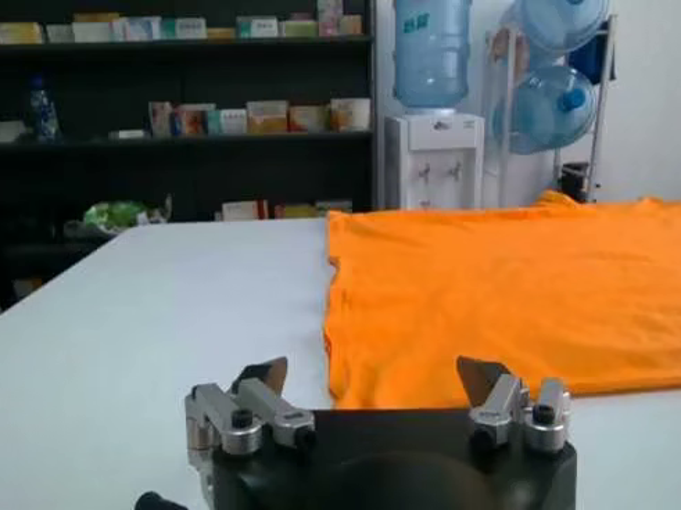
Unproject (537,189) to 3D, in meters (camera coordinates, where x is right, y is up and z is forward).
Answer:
(0.879, 0.293, 1.998)

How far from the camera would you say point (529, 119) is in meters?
1.554

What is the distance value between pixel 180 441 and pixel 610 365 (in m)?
0.264

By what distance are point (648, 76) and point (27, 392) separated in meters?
2.363

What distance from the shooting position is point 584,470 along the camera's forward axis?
0.684ft

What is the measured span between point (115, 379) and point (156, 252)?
271mm

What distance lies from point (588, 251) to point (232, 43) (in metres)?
1.461

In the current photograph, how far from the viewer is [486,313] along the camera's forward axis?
364 mm

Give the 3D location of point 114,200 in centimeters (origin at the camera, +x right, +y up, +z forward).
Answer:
(-94.2, 22.8, 192.9)

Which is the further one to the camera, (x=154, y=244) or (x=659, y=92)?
(x=659, y=92)

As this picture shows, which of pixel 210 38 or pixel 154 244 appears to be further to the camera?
pixel 210 38

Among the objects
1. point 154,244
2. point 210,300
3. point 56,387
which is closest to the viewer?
point 56,387

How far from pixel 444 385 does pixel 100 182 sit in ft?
6.471

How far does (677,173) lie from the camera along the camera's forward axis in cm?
203.4

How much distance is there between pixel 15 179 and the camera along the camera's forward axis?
188.7cm

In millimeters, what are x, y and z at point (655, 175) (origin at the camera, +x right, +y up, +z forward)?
(1450, 367, 2032)

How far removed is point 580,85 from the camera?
1.530m

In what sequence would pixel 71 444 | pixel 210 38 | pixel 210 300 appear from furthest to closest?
pixel 210 38
pixel 210 300
pixel 71 444

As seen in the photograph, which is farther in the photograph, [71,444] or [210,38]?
[210,38]

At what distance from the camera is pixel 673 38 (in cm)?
184.8

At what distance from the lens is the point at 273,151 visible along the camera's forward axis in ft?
6.191

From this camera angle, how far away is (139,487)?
0.709 feet

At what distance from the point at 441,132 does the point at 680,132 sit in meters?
1.273
